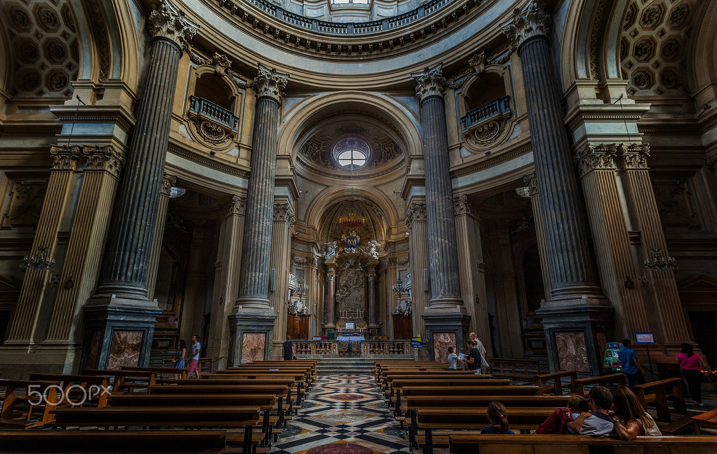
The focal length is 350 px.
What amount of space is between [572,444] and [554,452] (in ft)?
0.37

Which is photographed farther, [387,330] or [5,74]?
[387,330]

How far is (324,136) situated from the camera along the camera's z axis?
21.6m

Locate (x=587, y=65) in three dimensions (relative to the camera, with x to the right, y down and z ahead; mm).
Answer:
(6079, -4296, 9391)

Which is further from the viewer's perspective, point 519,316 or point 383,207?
point 383,207

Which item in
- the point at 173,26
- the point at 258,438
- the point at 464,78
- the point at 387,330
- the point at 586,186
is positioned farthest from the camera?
the point at 387,330

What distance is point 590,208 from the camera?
28.6 ft

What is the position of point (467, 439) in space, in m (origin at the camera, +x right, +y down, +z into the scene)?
(0.62, 1.22, 2.03)

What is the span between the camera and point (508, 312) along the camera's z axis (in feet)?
48.6

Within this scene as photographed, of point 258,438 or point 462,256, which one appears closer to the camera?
point 258,438

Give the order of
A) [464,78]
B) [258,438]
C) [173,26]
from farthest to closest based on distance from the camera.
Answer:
[464,78] > [173,26] > [258,438]

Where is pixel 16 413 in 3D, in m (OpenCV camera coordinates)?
(-5.07, 2.77, 5.25)

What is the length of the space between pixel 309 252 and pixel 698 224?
58.1ft

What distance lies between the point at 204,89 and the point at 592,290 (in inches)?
576

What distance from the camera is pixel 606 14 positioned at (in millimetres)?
9180

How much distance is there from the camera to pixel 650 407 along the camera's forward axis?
605 centimetres

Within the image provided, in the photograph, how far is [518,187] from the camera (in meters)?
11.4

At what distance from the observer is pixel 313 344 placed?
533 inches

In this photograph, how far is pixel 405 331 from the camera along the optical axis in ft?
64.3

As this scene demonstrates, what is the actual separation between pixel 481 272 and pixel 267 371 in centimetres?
850

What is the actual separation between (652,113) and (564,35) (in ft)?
10.8

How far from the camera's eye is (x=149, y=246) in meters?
9.17

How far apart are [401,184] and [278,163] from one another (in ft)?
33.4
